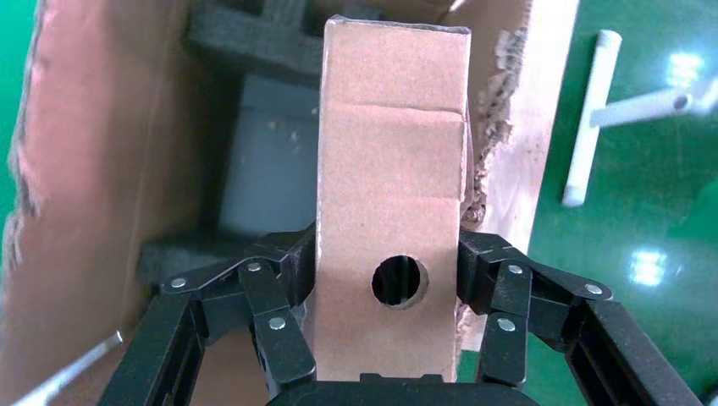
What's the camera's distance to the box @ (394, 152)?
The camera is 12.8 cm from the box @ (394, 152).
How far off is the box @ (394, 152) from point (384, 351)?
I get 7.1 cm.
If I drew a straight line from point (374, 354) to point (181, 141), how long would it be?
About 37.9 cm.
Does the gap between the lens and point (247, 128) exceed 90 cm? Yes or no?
No
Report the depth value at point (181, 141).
42.1 cm or so.
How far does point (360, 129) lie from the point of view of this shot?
12.6 cm or so.
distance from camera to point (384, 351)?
Around 13.3 cm.
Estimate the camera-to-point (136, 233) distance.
Its depth is about 36.9 cm.
